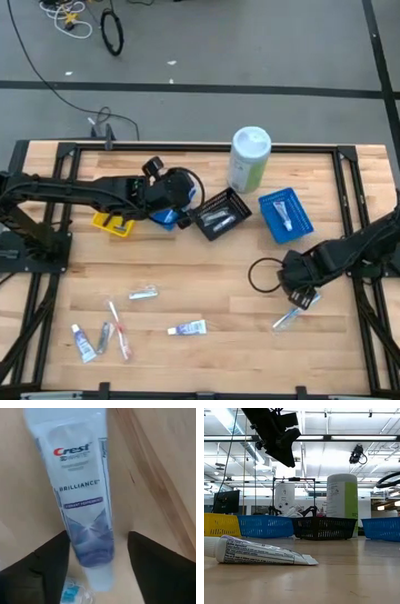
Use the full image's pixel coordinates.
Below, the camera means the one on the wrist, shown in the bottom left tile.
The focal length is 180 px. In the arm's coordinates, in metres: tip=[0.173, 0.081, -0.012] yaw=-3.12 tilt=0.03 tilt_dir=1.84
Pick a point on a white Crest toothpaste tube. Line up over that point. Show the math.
White Crest toothpaste tube: at (79, 489)
Spot straight below the gripper: (102, 537)
Offset right in the picture ~ -0.013 m
Offset up in the picture ~ 0.036 m
Picture right, in the arm's axes = (cos(yaw), sin(yaw)) = (cos(-3.12), sin(-3.12)) = (-1.000, -0.022)
Picture up, in the arm's axes = (-sin(yaw), cos(yaw)) = (0.022, -1.000)
Move = offset right * picture right + offset up * picture up = -0.013 * (-1.000, -0.022) + 0.036 * (0.022, -1.000) = (0.014, -0.036) m
Goal = tip + move = (0.173, 0.081) + (0.014, -0.036) = (0.187, 0.045) m
Length of the move = sqrt(0.014**2 + (-0.036)**2) = 0.039 m
Lined up already (within 0.02 m)? 0.039 >= 0.02, so no
